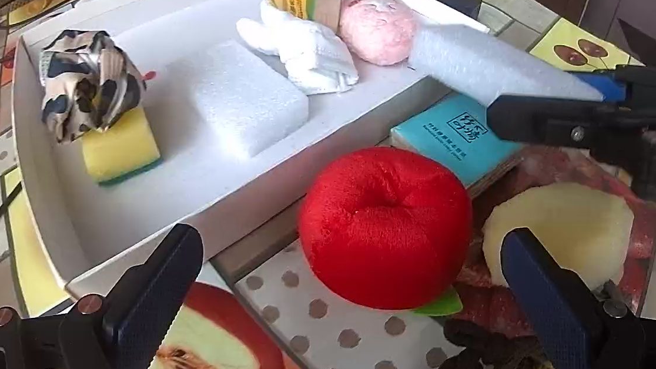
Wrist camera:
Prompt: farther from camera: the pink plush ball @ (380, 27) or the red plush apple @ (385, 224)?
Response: the pink plush ball

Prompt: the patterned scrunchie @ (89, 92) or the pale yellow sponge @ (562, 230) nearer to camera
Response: the pale yellow sponge

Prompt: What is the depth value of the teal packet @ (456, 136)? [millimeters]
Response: 179 mm

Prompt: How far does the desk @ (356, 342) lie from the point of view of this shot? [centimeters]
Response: 12.9 cm

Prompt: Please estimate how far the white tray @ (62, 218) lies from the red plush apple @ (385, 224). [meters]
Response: 0.153 m

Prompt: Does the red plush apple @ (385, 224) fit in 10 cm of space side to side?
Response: yes

